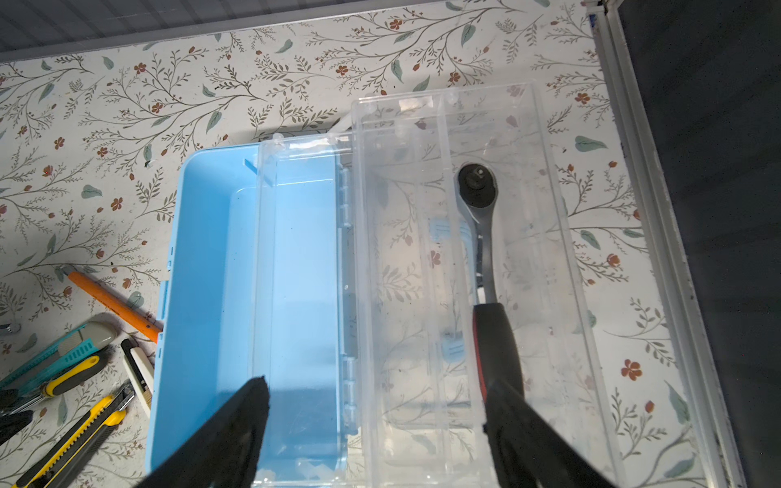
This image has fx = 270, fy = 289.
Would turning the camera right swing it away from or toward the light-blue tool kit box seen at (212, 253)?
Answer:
Away from
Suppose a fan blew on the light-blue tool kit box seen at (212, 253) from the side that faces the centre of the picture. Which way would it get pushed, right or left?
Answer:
Left
